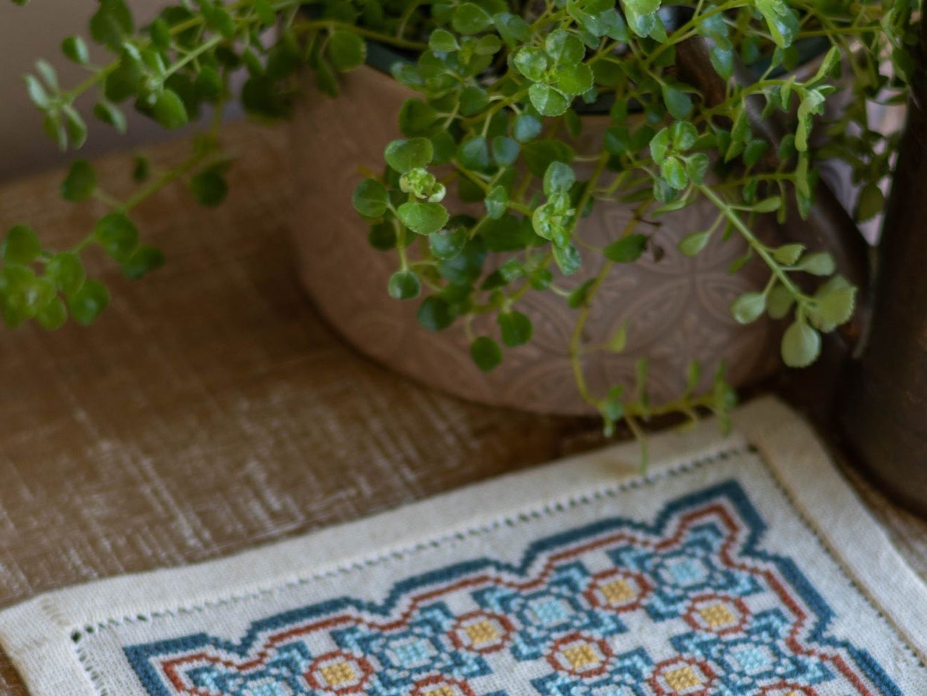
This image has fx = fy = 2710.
Need depth of the ceramic planter pot at (x=542, y=365) from the camera. (in cm) 64.8 centimeters
